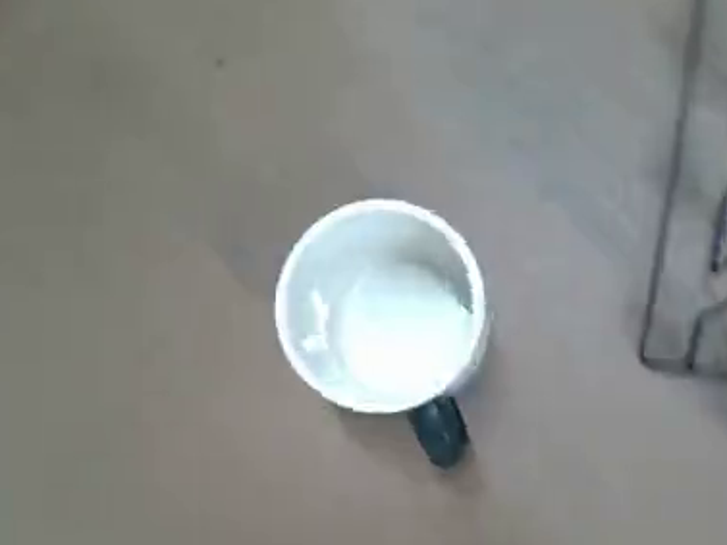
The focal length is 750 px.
Q: Guess how far the point at (x=596, y=160) is from the lens. In mm, please. No need to be exact.
A: 407 mm
Q: Which one is closer up, the point at (x=201, y=243) or the point at (x=677, y=249)?
A: the point at (x=677, y=249)
Q: The point at (x=149, y=10) is how far from the point at (x=201, y=243) in mm? No need to be exact.
A: 156 mm
Q: Give me the depth of the point at (x=535, y=14). In mm, please. No need to be exact.
A: 431 mm
Q: the depth at the point at (x=149, y=10) in mm? No need to be exact.
A: 494 mm
Q: If you stretched a string from the point at (x=107, y=178) straight to the point at (x=677, y=249), how long would it be in mm? No need to be exact.
A: 340 mm
